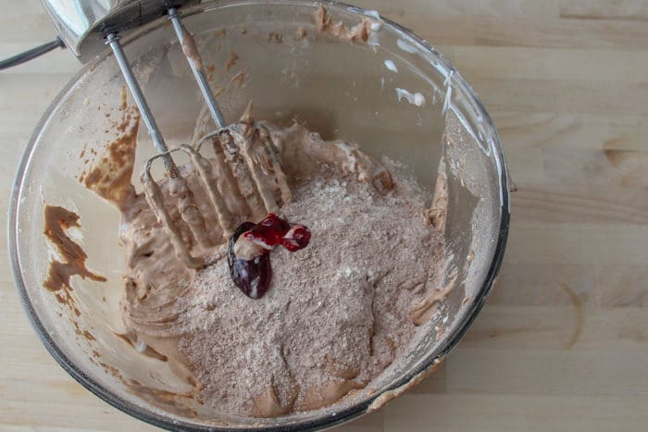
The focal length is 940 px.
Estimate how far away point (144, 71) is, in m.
0.534
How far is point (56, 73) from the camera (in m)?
0.581
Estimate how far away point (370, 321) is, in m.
0.506
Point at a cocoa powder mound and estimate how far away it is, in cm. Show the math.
Location: (316, 302)
Edge pixels: (201, 400), (425, 198)
Apparent size = sqrt((425 - 201)**2 + (400 - 198)**2) = 302 px
Real size ~ 16.3 cm
Distance = focal length * real size / apparent size = 940 * 16.3 / 302 = 50.7 cm
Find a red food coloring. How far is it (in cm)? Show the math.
Location: (263, 244)
Edge pixels: (234, 284), (287, 221)
Apparent size = sqrt((287 - 234)**2 + (284 - 221)**2) = 82 px
Real size ~ 4.5 cm
Distance = focal length * real size / apparent size = 940 * 4.5 / 82 = 51.6 cm
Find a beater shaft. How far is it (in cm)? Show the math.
Location: (139, 98)
Edge pixels: (111, 33), (172, 172)
Apparent size = sqrt((172 - 111)**2 + (172 - 33)**2) = 152 px
Real size ~ 8.0 cm
Distance = focal length * real size / apparent size = 940 * 8.0 / 152 = 49.5 cm
